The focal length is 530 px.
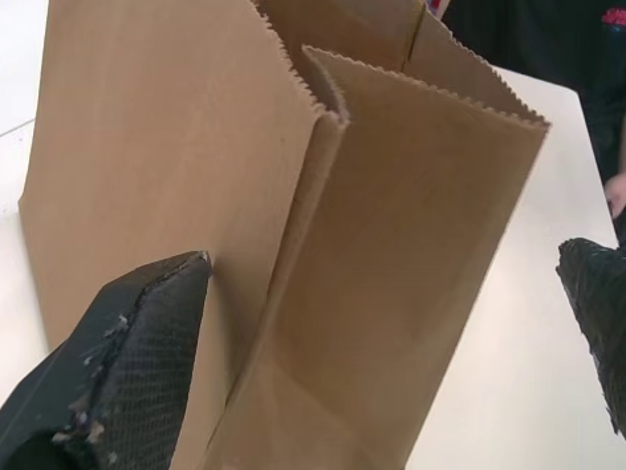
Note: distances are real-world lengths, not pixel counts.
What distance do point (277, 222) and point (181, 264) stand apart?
1.7cm

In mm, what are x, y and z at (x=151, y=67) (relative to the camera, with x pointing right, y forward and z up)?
(-41, 136, 43)

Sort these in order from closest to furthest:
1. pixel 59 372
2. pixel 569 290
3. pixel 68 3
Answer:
pixel 59 372
pixel 569 290
pixel 68 3

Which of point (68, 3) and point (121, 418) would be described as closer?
point (121, 418)

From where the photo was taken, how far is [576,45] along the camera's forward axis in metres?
0.880

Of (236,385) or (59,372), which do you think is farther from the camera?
(236,385)

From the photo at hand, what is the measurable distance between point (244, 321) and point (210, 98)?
4.6 centimetres

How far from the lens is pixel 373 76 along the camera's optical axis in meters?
0.102

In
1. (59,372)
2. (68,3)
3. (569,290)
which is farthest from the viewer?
(68,3)

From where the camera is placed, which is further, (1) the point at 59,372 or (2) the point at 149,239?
(2) the point at 149,239

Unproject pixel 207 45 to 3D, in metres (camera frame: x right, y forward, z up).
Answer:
(-0.022, 0.110, 0.040)

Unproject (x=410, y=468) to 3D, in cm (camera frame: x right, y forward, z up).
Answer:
(3.6, 19.4, -8.7)

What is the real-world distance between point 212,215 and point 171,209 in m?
0.021

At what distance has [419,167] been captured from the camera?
10.9 cm

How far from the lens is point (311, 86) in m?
0.099

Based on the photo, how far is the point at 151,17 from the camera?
0.450 feet

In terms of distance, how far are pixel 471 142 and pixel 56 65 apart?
173 millimetres

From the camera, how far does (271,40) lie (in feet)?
0.292

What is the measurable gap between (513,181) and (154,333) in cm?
8.0

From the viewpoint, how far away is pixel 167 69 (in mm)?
127

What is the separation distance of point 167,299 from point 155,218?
0.178ft

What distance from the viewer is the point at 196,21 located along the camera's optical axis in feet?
0.379

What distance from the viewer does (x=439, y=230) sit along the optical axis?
0.387 feet
